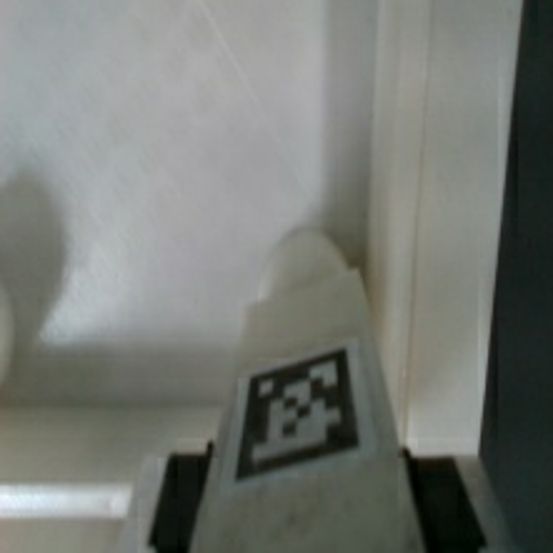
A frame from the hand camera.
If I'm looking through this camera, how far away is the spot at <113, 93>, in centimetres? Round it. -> 12
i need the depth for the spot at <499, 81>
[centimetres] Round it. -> 9
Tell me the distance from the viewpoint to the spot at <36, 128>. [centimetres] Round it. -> 12
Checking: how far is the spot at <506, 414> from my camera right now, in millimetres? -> 139
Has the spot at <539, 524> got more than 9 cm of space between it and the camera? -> Yes
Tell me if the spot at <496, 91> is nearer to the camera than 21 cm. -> Yes
